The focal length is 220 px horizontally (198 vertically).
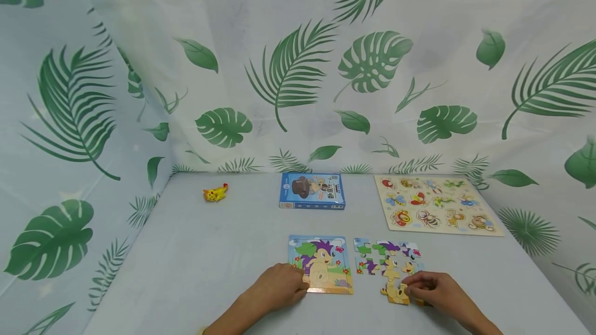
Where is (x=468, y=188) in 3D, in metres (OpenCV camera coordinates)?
(0.573, 0.073, 0.717)

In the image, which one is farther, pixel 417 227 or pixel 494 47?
pixel 417 227

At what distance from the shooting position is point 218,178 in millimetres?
768

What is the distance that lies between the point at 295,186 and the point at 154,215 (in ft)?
1.382

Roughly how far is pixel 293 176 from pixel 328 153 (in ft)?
0.443

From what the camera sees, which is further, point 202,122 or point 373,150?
point 373,150

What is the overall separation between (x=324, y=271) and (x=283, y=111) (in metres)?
0.451

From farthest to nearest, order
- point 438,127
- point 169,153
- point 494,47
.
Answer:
point 169,153
point 438,127
point 494,47

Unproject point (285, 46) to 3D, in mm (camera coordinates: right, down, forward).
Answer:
(-6, -276, 460)

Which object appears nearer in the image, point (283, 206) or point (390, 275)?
point (390, 275)

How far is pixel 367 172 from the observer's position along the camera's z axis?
771mm

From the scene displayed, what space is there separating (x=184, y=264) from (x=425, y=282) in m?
0.552

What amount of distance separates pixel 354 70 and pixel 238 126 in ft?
1.076

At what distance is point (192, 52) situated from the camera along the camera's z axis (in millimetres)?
455

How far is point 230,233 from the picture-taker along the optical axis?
0.609 meters

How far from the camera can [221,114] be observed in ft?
1.903

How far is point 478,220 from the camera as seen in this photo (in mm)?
626

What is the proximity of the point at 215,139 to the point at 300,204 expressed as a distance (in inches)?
12.62

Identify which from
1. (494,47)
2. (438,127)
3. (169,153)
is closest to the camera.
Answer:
(494,47)

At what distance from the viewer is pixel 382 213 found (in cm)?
64.6

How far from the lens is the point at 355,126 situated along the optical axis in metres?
0.604

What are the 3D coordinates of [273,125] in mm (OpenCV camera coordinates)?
(-44, -132, 627)

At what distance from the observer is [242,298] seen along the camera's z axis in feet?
1.294
